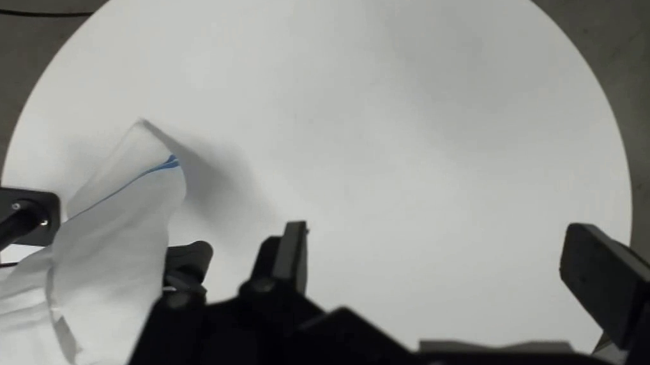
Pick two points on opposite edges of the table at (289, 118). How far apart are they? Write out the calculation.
Actual size ≈ 81.0 cm
Edges: (49, 65), (631, 194)
Size in pixels = sqrt((631 - 49)^2 + (194 - 65)^2) = 596 px
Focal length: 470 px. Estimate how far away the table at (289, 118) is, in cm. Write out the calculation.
Depth = focal length * actual size / size in pixels = 470 * 81.0 / 596 = 63.9 cm
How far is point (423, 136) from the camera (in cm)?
63.8
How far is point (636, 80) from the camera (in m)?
1.275
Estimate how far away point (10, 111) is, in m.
1.298
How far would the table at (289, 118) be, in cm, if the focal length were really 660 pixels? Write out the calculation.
Depth = focal length * actual size / size in pixels = 660 * 81.0 / 596 = 89.7 cm
